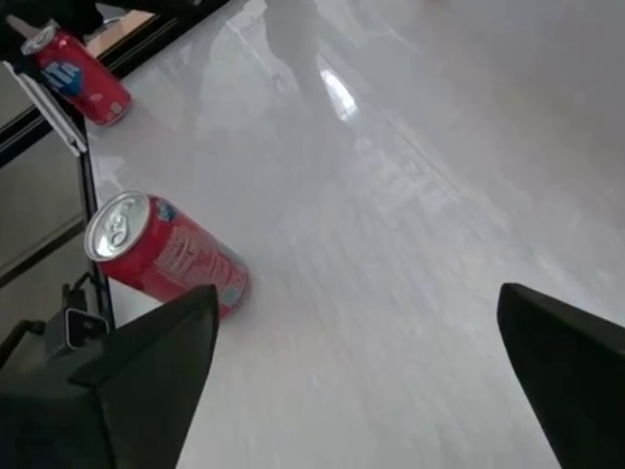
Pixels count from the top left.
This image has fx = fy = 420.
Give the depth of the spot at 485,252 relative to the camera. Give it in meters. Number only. 0.306
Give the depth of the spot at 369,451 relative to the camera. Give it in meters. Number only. 0.277
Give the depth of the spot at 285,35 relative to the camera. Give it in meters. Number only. 0.536
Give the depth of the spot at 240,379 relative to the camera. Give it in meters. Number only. 0.339
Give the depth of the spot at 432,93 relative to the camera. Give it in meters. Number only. 0.396
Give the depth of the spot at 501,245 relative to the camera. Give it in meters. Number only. 0.303
